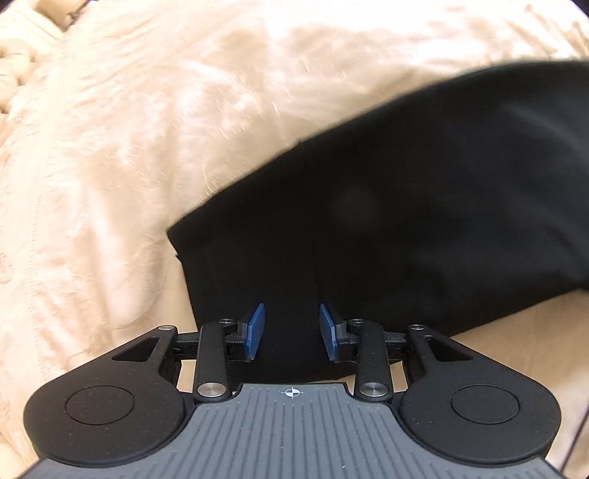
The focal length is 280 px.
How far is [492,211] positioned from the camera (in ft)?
0.42

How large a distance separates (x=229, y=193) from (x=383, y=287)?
12.0cm

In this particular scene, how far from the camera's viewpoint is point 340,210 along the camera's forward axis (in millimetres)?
162

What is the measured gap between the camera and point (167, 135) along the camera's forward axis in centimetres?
22.2

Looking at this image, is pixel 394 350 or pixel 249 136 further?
pixel 249 136

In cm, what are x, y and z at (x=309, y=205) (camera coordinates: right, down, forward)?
(1.1, -2.5, 16.9)

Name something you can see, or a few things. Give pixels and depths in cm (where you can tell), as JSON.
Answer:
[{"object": "tufted headboard", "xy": [22, 48]}, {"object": "cream bedspread", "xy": [129, 147], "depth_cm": 24.0}, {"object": "black pants", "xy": [405, 220], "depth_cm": 14.9}]

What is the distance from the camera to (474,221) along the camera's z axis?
0.13m

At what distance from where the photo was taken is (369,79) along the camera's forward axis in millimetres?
172

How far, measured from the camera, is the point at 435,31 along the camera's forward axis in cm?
16.5

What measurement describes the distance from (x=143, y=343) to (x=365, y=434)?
80 mm

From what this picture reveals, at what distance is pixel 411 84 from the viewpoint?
162 millimetres

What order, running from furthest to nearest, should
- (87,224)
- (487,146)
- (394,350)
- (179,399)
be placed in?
(87,224), (487,146), (394,350), (179,399)

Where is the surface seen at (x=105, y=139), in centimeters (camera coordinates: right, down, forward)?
(-23.4, -13.2, 26.3)

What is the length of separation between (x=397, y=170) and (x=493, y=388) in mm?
134

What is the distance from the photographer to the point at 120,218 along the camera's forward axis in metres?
0.22

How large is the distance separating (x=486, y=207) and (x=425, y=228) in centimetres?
4.3

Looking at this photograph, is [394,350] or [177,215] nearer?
[394,350]
